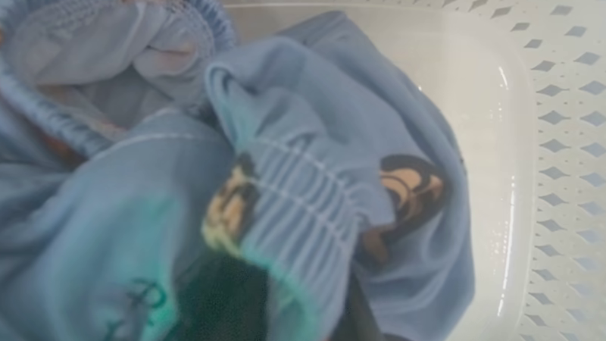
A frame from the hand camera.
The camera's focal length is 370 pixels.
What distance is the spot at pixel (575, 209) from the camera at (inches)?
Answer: 6.5in.
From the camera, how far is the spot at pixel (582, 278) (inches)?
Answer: 6.7in.
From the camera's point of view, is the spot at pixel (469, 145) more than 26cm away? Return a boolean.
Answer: False
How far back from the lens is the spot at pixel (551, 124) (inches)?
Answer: 6.3in.
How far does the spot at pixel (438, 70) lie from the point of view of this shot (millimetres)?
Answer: 165mm.
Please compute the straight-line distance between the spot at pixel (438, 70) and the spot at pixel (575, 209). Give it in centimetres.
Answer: 8.5cm.
